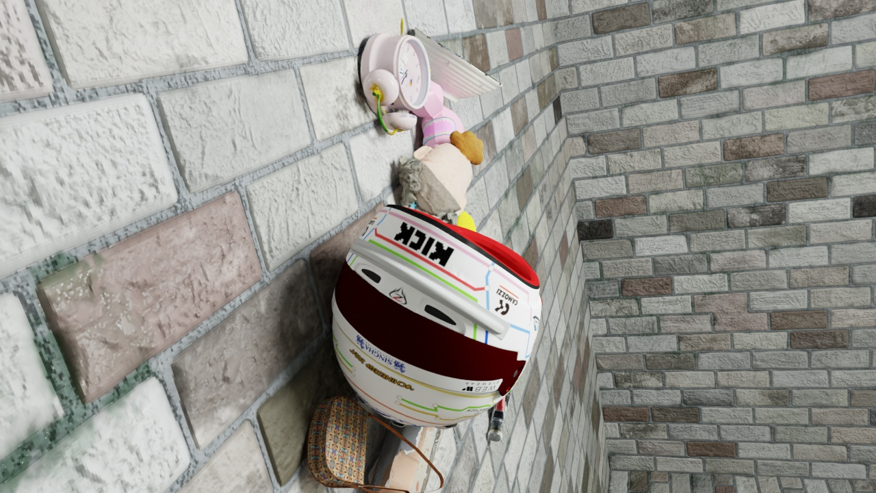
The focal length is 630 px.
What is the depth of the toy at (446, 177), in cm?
97.0
